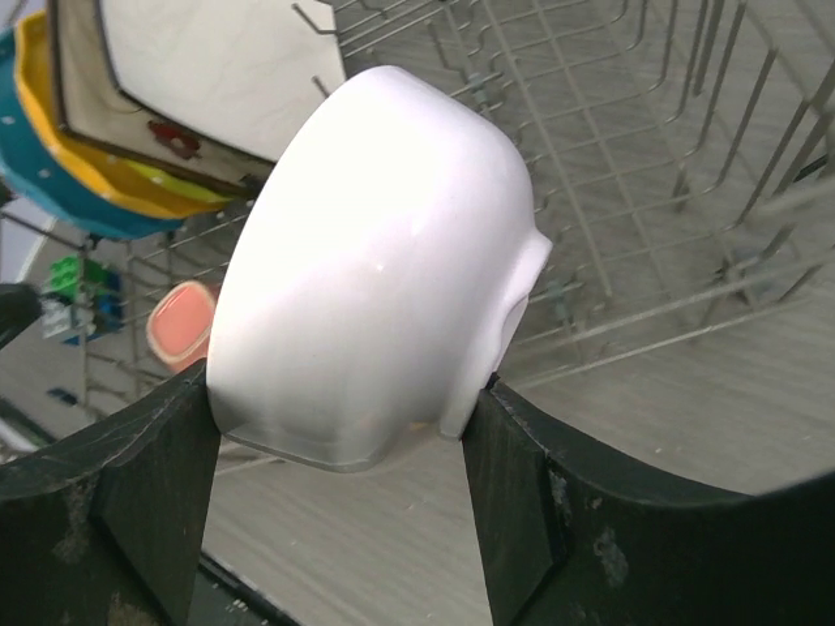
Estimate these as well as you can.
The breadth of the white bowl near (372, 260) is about sixty millimetres.
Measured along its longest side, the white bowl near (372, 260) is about eighty-eight millimetres.
